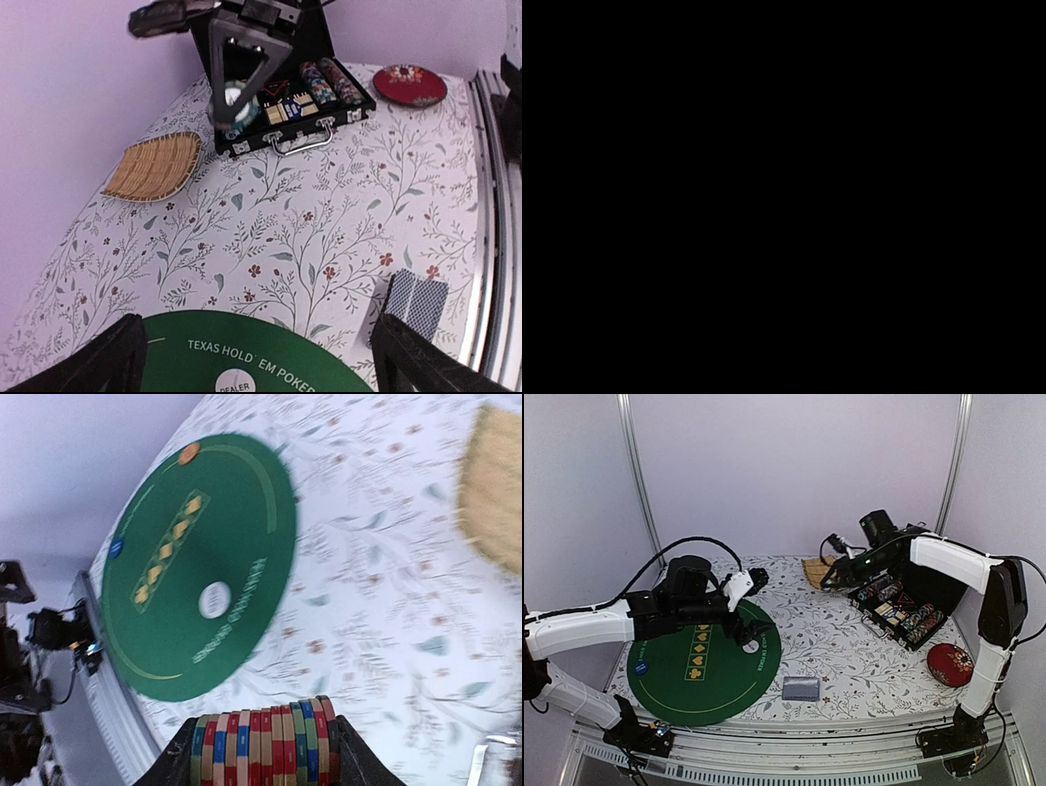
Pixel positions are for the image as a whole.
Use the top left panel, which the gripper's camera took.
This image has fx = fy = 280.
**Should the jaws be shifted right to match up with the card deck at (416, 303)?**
yes

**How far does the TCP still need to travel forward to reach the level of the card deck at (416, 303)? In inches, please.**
4.3

